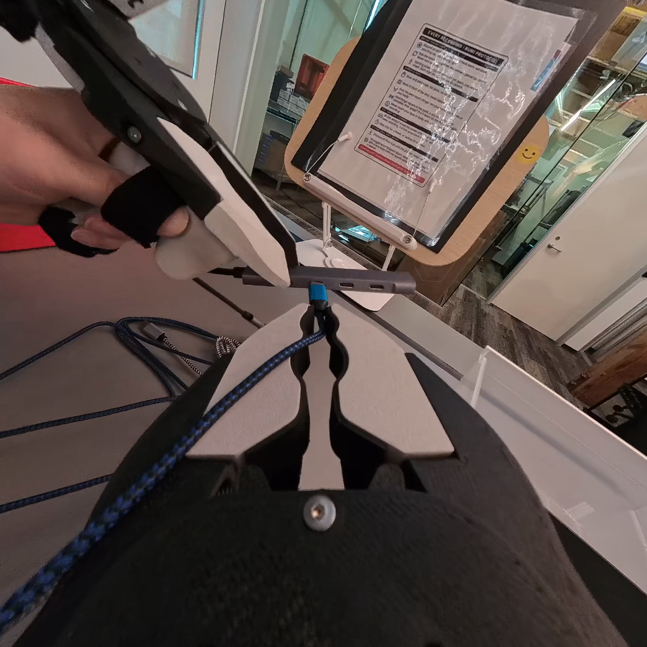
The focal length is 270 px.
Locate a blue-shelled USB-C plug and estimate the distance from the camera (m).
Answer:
(317, 293), 0.150 m

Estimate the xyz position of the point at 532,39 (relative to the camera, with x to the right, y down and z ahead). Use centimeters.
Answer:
(26.2, -35.5, 34.0)

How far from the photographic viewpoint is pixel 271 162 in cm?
349.7

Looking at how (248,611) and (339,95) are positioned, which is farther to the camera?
(339,95)

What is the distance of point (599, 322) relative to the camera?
315.8cm

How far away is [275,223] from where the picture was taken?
172 millimetres

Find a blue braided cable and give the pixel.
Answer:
(208,422)

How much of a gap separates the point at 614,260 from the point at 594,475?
404.2cm

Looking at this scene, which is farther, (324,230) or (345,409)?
(324,230)

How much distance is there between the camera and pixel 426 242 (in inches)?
15.65

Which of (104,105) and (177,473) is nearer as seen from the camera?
(177,473)

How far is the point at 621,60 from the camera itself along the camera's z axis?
2.39 meters

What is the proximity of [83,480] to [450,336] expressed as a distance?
56.2 cm

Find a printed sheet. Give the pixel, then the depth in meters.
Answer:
[402, 122], 0.400 meters

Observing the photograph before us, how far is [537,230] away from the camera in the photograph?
373.4cm

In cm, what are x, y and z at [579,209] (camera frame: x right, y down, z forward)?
(278.2, -124.2, 294.7)

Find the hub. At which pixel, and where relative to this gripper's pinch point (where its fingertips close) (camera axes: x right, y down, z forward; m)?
[353,280], offset (0.020, -0.020, 0.019)

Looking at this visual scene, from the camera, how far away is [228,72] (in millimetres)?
2711

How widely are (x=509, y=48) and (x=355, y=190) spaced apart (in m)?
0.25

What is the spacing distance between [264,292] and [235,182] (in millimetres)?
238

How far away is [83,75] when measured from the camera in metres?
0.10
